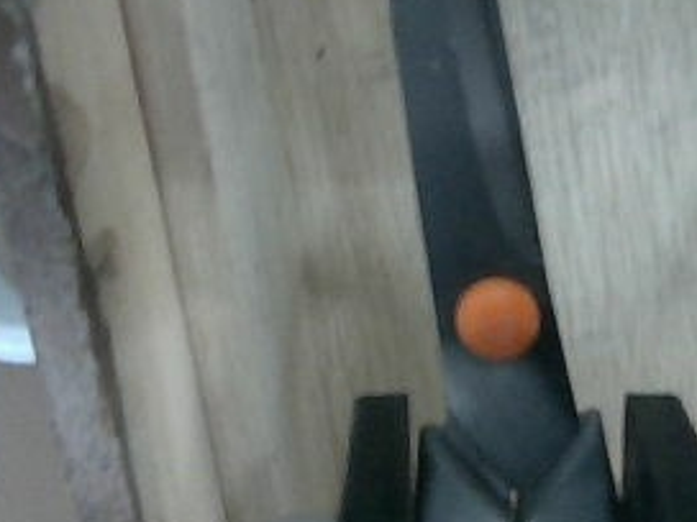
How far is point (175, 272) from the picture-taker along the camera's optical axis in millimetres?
193

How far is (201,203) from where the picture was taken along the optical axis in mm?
200

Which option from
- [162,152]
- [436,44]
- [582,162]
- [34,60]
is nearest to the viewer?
[436,44]

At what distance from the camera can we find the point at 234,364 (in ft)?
0.69

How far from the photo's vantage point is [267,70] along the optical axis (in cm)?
22.0

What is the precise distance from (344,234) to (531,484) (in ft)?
0.30

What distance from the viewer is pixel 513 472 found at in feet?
0.48

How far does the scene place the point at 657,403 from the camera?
14.9 centimetres

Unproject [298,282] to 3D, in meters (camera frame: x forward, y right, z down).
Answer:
(0.231, -0.009, 0.004)

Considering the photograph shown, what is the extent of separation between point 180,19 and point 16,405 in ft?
0.65

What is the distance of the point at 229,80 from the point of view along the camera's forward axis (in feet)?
0.69

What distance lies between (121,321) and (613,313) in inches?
3.88

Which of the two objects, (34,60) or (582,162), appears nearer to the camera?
(34,60)

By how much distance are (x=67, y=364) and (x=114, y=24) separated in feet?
0.17

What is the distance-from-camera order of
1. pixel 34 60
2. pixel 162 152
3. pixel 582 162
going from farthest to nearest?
1. pixel 582 162
2. pixel 162 152
3. pixel 34 60

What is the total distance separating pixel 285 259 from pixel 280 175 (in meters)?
0.02

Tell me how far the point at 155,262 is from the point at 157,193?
1.1 cm

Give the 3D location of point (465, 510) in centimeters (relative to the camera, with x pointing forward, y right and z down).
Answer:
(14.5, 1.4, 3.0)

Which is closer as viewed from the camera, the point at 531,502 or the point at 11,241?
the point at 531,502

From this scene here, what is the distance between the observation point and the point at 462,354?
0.15 m

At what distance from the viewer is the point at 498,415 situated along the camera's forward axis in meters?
0.15

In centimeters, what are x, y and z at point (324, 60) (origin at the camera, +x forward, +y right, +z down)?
(21.8, -0.4, -3.7)

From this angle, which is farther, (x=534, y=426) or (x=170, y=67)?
(x=170, y=67)
